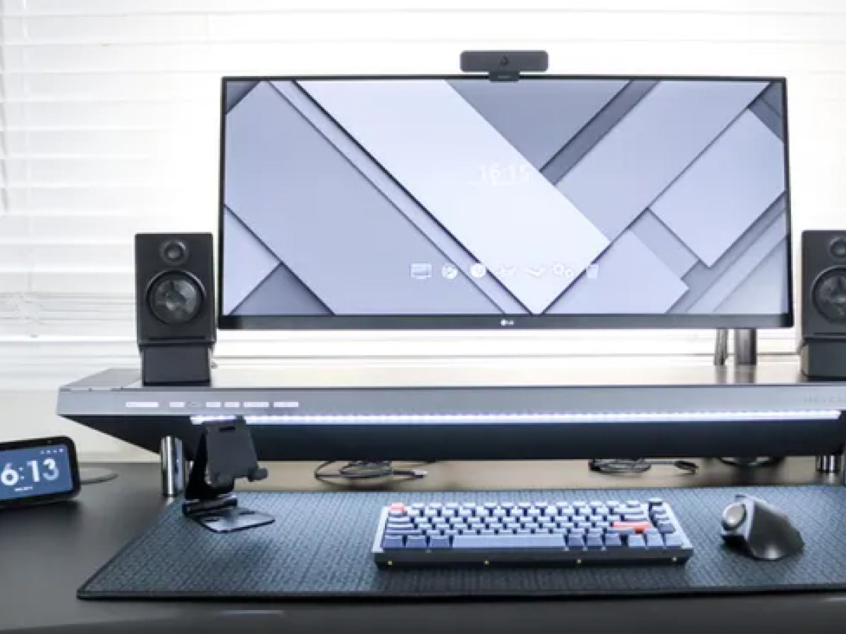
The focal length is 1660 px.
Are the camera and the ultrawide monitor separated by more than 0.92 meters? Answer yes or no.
yes
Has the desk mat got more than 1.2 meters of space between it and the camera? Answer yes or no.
yes
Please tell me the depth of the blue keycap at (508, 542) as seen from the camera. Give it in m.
1.77
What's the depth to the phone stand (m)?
1.94
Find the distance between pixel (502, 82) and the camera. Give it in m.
2.12
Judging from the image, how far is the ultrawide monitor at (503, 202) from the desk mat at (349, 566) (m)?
0.56
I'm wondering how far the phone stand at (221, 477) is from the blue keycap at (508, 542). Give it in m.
0.38
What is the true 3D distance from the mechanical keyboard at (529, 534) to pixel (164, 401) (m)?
0.50
